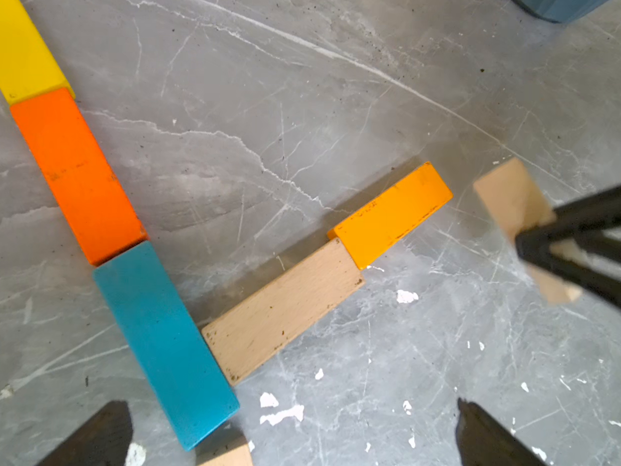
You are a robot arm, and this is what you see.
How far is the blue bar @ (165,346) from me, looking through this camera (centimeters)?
16.0 cm
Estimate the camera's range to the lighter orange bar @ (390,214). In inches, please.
8.2 in
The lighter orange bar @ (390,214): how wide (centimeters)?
2.8 cm
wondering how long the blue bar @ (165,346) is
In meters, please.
0.090 m
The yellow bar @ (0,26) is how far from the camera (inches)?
7.1 in
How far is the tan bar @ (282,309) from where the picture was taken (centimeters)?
17.7 cm
